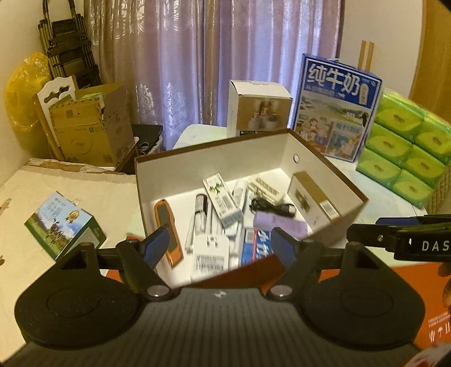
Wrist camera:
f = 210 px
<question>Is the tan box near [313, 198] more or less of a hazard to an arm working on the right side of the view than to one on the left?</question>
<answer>more</answer>
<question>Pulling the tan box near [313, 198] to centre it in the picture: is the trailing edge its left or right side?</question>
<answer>right</answer>
